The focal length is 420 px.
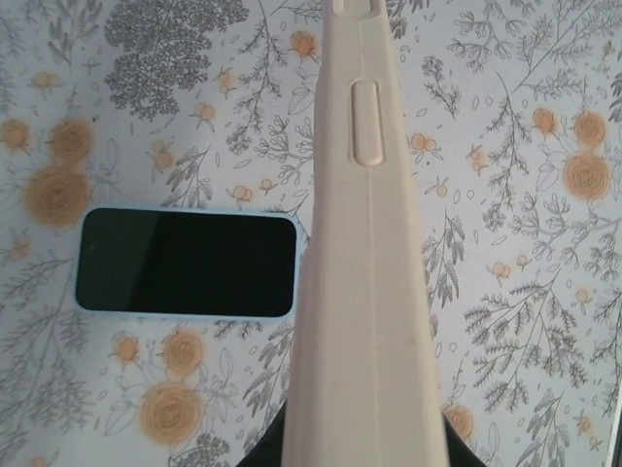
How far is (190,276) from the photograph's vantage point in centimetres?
29.8

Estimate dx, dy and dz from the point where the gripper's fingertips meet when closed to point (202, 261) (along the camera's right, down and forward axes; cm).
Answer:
(-8.5, -1.5, 20.4)

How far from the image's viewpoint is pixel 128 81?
1.073 ft

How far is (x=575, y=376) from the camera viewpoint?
29.9 cm

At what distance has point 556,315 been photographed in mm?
305

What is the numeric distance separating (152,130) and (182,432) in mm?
216

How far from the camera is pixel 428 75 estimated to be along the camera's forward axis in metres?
0.327

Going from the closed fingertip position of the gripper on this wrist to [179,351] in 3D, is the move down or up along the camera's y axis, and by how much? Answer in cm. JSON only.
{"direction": "down", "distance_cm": 4.8}

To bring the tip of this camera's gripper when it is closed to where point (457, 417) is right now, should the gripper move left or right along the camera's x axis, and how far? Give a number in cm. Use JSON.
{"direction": "right", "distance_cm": 9.6}

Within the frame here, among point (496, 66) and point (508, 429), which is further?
point (496, 66)

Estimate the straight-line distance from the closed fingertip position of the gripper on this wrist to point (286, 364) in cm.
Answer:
21.7

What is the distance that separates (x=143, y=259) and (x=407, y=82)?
237 mm

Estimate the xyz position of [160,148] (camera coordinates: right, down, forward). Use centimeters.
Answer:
(-11.0, -6.3, 32.1)

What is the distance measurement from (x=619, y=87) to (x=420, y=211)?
0.206 metres

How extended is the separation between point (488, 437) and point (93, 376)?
28.2 cm

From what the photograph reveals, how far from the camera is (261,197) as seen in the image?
31.6 centimetres

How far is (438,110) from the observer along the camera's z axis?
324 millimetres

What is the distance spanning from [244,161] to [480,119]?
0.188 m

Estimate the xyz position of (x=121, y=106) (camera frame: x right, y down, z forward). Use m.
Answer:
(-0.139, -0.094, 0.324)

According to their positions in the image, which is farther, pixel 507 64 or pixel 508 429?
pixel 507 64

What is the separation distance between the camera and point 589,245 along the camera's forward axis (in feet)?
1.020

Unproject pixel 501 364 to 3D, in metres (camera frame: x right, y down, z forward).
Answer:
(0.142, 0.098, 0.301)

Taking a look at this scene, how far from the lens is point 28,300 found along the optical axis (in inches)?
12.13

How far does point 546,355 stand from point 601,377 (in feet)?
0.154
